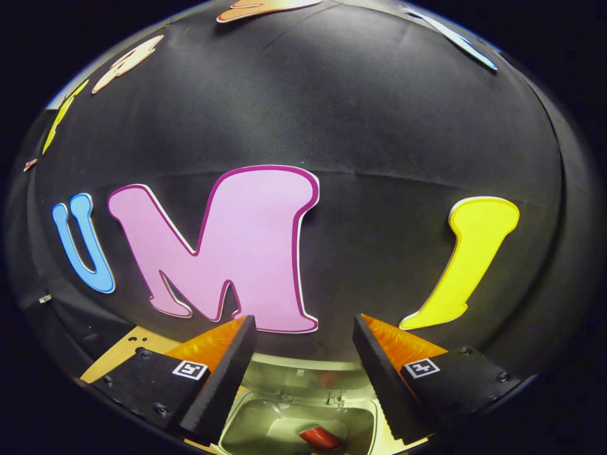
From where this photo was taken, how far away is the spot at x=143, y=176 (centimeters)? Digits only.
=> 21.2
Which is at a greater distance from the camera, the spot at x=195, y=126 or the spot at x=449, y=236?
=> spot at x=449, y=236
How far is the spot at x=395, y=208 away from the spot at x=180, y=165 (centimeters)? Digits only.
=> 25.9
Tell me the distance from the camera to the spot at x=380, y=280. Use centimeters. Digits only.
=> 25.1
